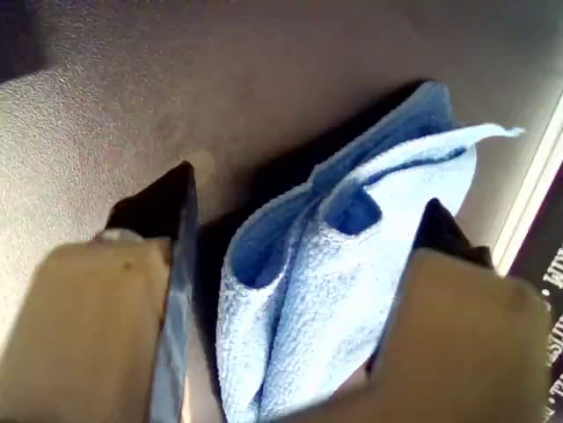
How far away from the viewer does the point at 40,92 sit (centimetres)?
8.7cm.
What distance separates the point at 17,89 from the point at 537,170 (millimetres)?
535mm.
